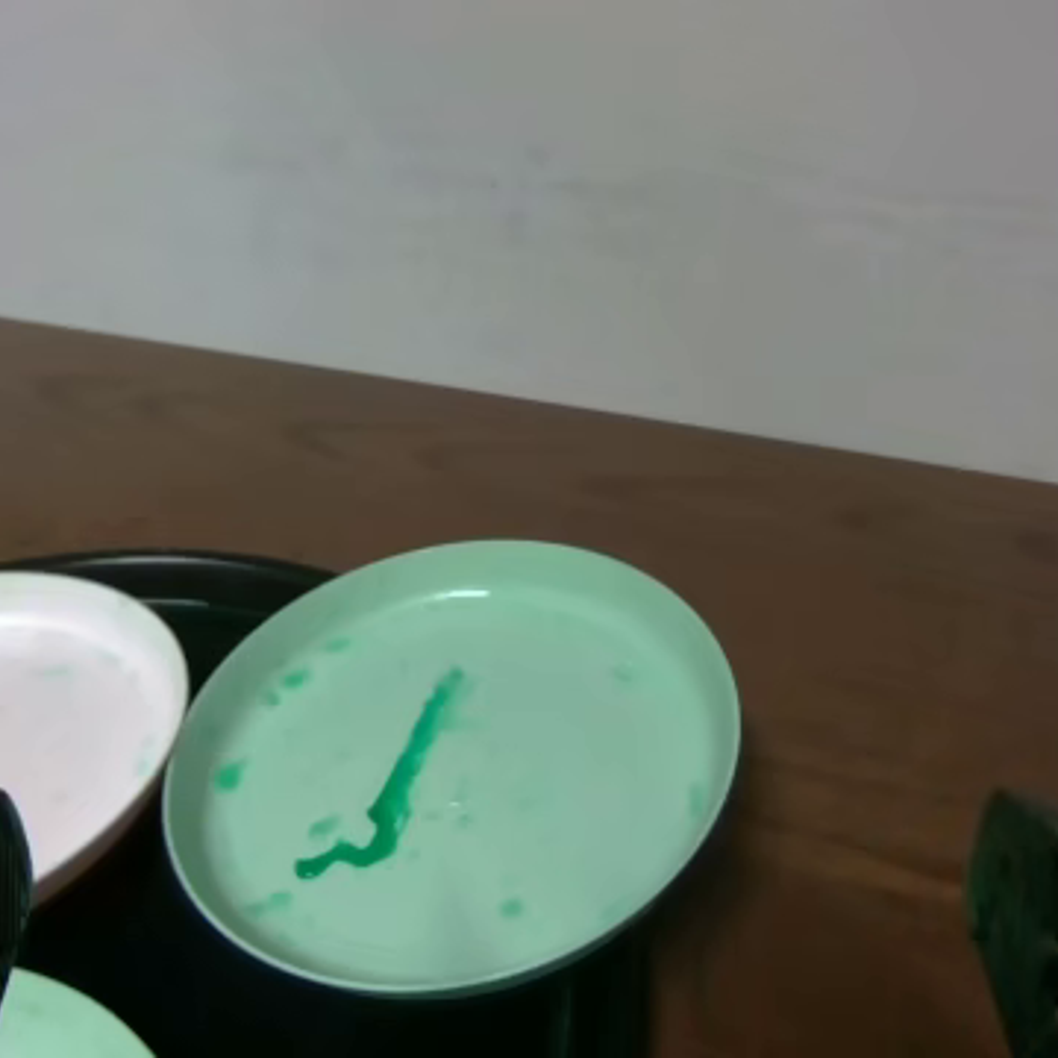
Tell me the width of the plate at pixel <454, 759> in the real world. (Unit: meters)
approximately 0.181 meters
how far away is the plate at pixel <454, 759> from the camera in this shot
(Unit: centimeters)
approximately 31.9 centimeters
